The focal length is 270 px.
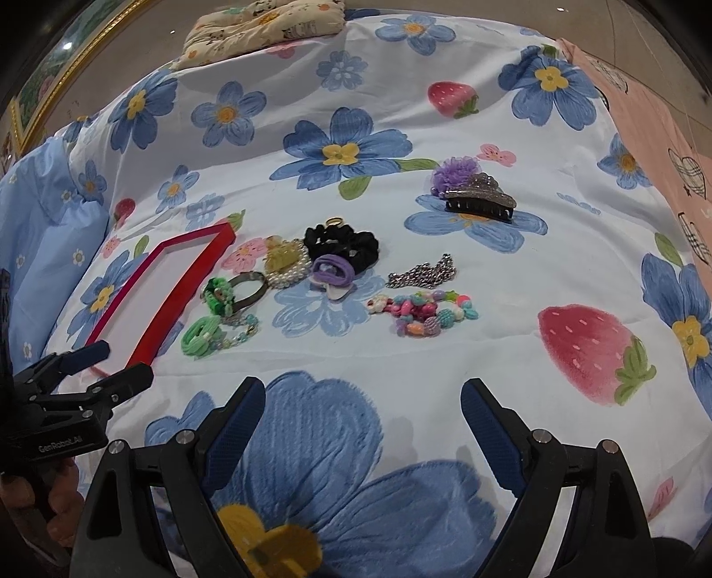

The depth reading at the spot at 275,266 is 29.5 cm.
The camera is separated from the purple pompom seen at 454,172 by 34.6 cm.
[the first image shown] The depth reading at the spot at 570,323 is 18.7 cm.
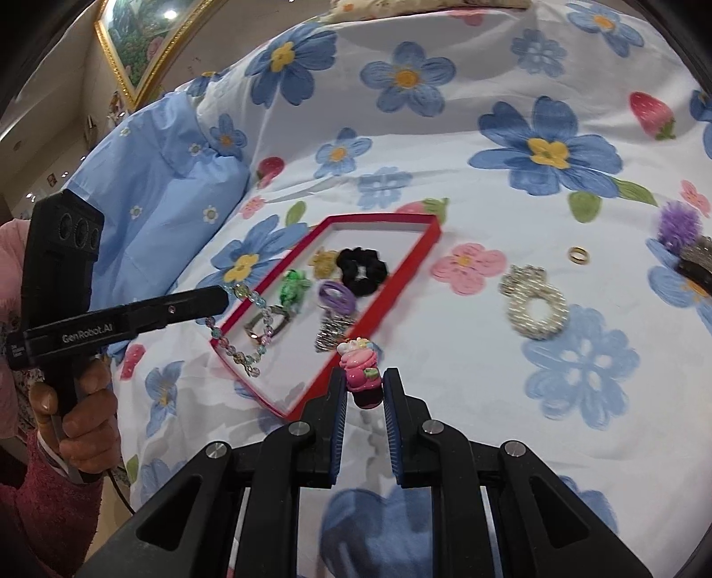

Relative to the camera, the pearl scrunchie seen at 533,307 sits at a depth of 21.3 cm.
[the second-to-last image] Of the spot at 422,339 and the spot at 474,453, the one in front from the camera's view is the spot at 474,453.
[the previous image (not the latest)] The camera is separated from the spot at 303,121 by 49.2 cm.
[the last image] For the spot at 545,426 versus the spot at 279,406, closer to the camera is the spot at 545,426.
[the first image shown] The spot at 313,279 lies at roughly 27.7 cm from the camera.
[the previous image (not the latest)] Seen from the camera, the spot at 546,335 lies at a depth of 18.5 cm.
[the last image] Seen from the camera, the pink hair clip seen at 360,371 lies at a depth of 12.6 cm.
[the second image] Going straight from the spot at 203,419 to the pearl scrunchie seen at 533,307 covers 35.1 cm.
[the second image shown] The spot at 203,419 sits 24.3 cm from the camera.
